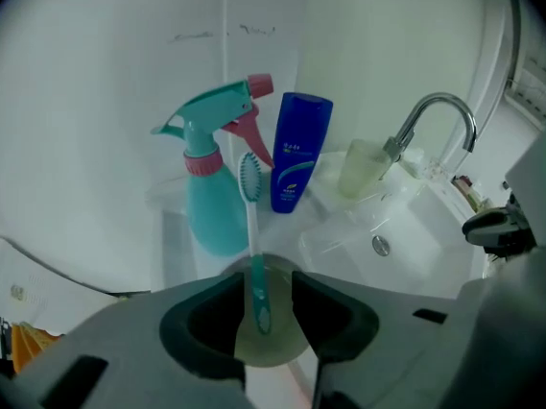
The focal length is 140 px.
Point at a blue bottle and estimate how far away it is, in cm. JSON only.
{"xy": [296, 155], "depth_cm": 15.8}
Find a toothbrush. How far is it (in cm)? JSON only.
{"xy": [252, 236], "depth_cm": 10.5}
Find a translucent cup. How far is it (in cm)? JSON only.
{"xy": [363, 169], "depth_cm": 21.0}
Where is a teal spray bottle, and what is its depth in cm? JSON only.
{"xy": [211, 193], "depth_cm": 12.4}
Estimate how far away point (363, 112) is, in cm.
36.3
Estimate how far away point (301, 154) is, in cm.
15.7
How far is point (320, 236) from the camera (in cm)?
27.6
